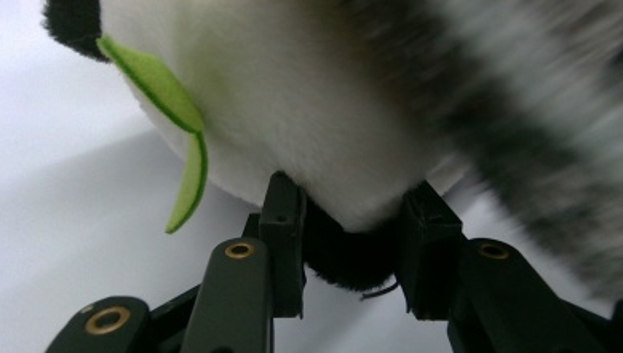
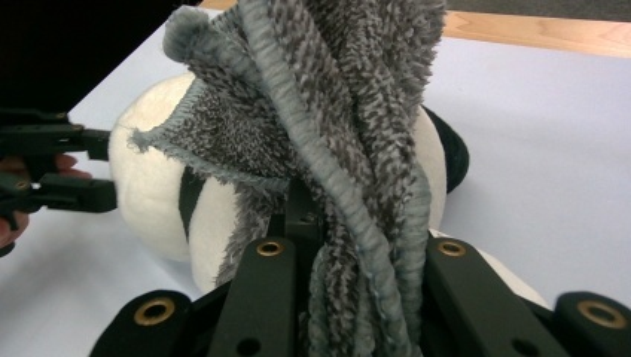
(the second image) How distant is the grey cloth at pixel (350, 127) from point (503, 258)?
Approximately 16.8 centimetres

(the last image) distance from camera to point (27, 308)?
Approximately 30.0 centimetres

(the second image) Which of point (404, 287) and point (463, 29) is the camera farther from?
Point (463, 29)

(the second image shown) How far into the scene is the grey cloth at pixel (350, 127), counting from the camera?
Approximately 8.1 centimetres

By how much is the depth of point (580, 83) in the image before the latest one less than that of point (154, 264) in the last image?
21.3 centimetres

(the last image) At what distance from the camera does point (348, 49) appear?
Approximately 8.4 centimetres

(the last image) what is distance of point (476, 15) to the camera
Approximately 34.2 centimetres

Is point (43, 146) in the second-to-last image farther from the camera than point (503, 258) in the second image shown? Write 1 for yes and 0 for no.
0

